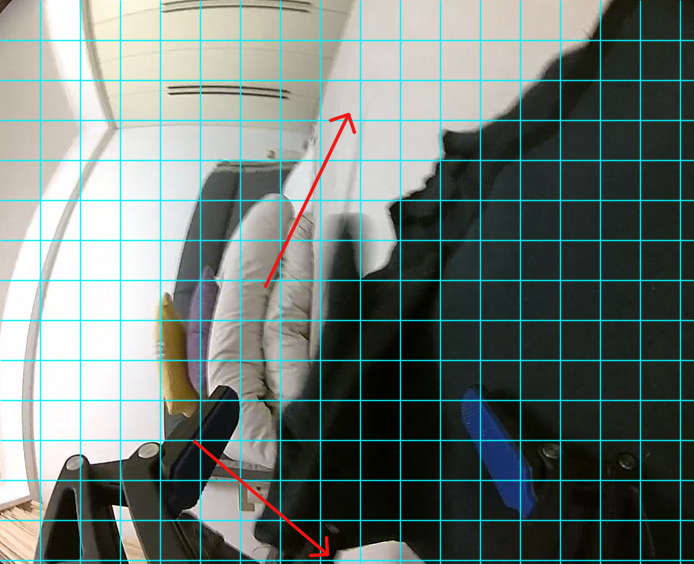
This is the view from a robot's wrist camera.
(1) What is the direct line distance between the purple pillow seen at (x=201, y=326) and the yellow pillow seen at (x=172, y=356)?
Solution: roughly 15.4cm
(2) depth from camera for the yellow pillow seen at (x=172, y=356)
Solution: The depth is 85.6cm.
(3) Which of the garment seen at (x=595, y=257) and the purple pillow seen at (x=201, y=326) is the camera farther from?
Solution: That's the purple pillow.
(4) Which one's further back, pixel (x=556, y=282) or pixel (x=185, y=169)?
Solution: The farther one is pixel (x=185, y=169).
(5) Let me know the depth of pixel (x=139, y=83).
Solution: The camera is 166.4cm from pixel (x=139, y=83).
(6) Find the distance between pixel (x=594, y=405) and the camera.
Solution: Estimated at 6.7cm.
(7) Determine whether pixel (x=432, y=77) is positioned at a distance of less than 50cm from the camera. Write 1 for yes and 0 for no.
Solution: 1
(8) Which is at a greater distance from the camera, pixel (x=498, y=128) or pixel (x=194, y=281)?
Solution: Pixel (x=194, y=281) is the farther one.
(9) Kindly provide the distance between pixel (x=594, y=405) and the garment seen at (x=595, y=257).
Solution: My estimate is 4.9cm.
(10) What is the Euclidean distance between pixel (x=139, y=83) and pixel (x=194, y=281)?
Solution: roughly 189.4cm
